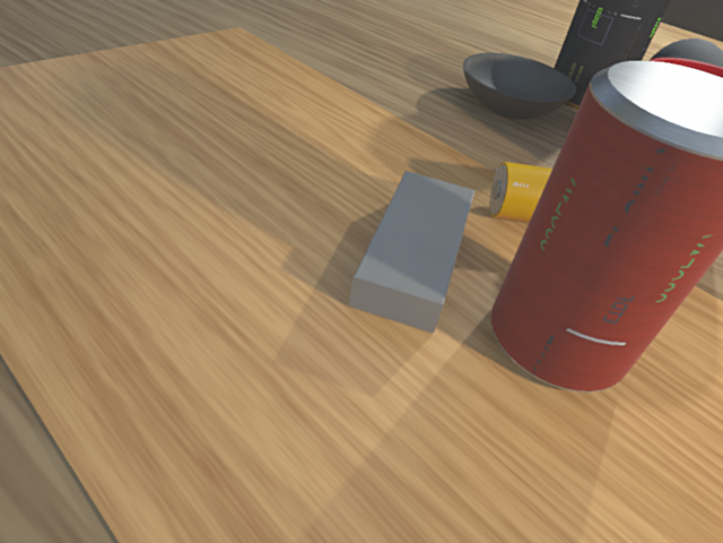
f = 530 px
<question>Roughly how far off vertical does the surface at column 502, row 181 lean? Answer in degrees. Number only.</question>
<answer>7</answer>
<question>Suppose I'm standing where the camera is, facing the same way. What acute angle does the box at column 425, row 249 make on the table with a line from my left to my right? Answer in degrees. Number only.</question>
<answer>73</answer>
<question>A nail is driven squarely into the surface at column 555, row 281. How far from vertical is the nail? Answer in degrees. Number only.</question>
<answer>90</answer>
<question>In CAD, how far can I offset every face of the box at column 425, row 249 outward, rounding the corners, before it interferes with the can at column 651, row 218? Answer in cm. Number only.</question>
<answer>2.4</answer>
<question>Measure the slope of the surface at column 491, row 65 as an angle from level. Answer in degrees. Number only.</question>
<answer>60</answer>
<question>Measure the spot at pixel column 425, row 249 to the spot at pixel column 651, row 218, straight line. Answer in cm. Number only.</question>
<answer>10.8</answer>
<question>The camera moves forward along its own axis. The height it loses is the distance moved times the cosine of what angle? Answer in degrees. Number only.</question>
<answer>48</answer>
